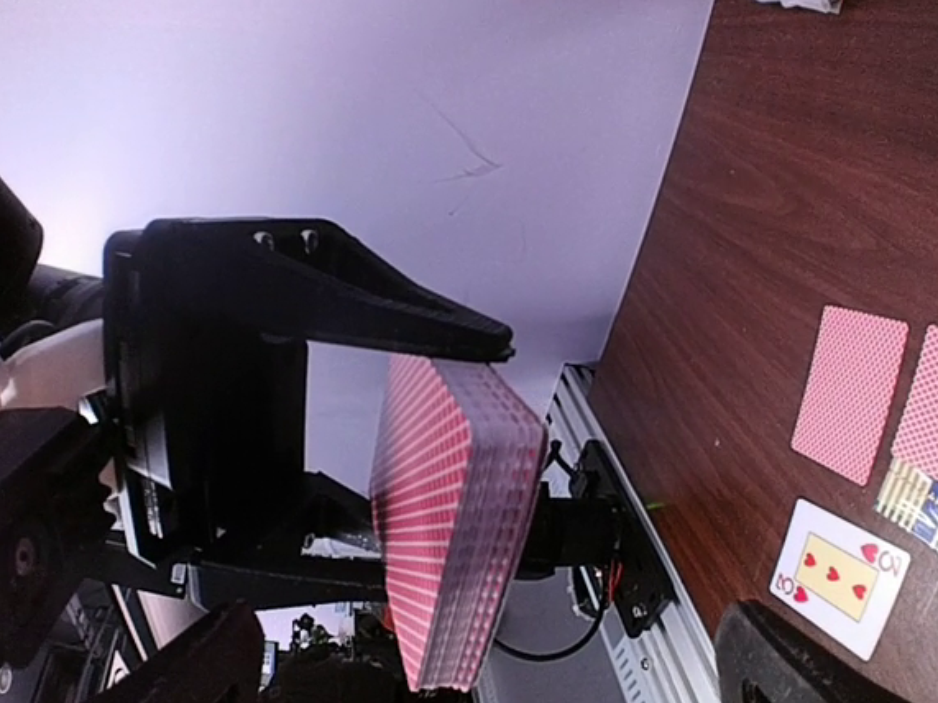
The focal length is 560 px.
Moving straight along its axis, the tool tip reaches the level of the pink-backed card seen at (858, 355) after 17.1 cm.
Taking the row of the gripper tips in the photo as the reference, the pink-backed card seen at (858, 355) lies above it.
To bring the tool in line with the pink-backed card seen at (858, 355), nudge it right.
